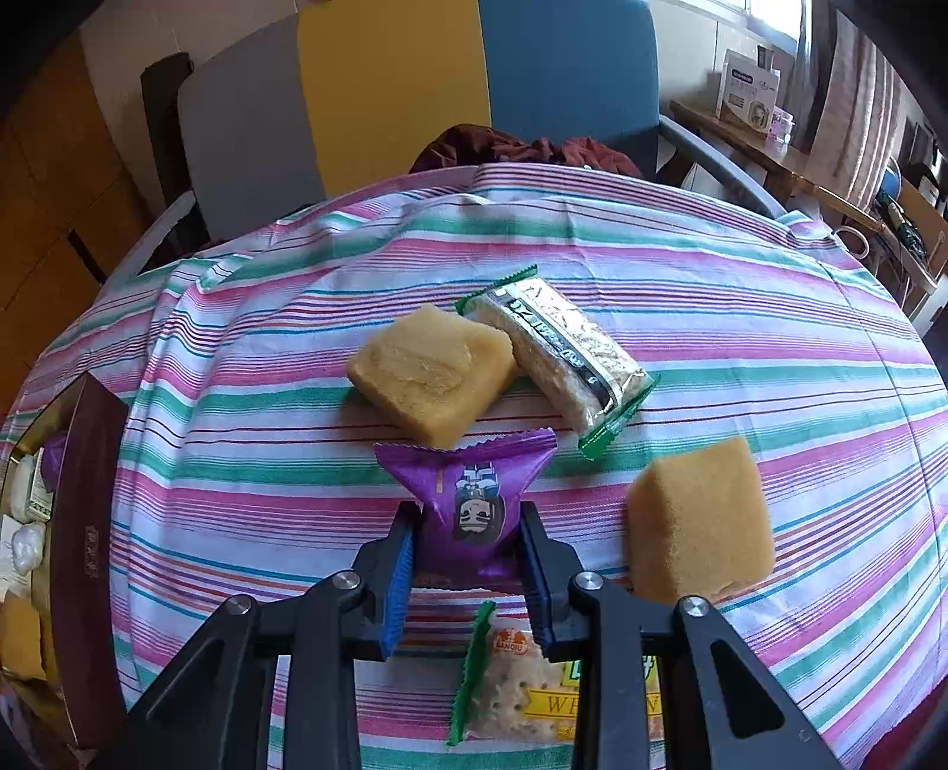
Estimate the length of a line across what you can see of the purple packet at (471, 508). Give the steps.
True span: about 4.5 cm
Endpoints: (466, 447), (479, 587)
Span in pixels = sqrt((479 - 466)^2 + (587 - 447)^2) = 141 px
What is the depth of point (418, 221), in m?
0.234
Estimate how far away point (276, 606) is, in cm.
7.0
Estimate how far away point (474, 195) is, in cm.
24.5
